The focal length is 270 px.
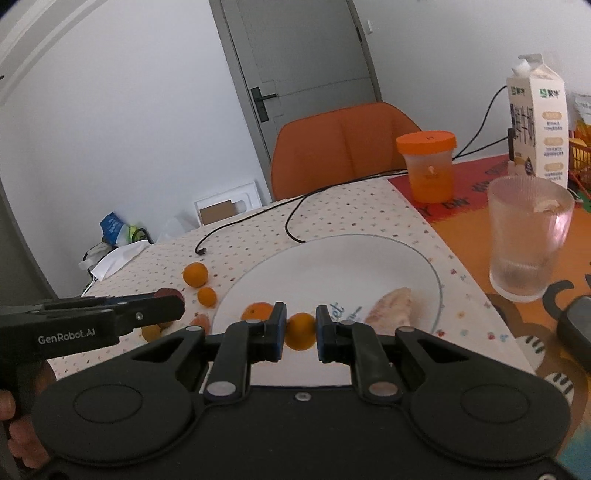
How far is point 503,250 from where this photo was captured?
0.194 m

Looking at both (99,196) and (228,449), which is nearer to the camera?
(228,449)

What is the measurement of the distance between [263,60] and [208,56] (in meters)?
0.365

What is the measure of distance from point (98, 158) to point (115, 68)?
2.280 ft

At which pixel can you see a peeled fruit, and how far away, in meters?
(390, 307), 0.209 meters

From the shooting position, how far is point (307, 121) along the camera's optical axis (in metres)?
0.768

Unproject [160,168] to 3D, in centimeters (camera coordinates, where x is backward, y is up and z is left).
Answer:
(-168.1, 52.4, 99.7)

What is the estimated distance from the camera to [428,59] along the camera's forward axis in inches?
34.42

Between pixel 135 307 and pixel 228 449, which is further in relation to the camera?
pixel 135 307

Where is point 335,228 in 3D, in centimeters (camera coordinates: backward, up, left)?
(-42.4, 2.3, -5.0)

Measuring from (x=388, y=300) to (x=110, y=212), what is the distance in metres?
2.177

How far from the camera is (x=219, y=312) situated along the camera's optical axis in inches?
9.97

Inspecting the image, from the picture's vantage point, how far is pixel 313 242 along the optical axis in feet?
1.062

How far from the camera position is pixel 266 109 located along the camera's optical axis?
5.157 feet

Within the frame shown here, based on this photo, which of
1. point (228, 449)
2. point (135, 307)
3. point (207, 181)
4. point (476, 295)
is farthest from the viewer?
point (207, 181)

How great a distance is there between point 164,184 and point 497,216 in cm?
196.6

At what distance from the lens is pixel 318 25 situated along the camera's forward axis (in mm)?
1335

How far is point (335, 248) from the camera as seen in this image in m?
0.314

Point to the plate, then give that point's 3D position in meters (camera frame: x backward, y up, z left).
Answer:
(332, 265), at (-0.309, -0.025, -0.033)
